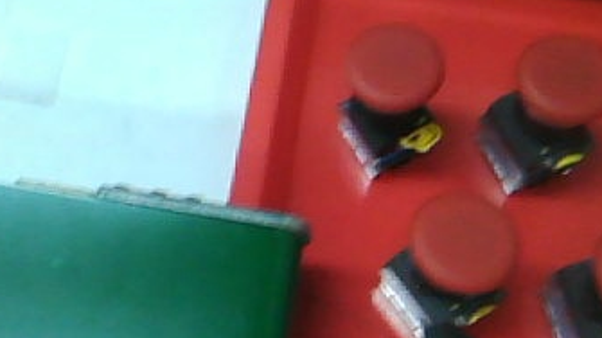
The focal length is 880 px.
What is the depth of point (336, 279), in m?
0.379
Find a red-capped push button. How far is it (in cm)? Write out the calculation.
Position in the image: (568, 78)
Endpoints: (569, 36), (569, 126)
Span in pixels = 126 - 36 = 90 px
Actual span ~ 3.5 cm
Depth = focal length * actual span / span in pixels = 880 * 3.5 / 90 = 34.2 cm
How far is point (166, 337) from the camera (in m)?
0.308
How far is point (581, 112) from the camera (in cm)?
32.6
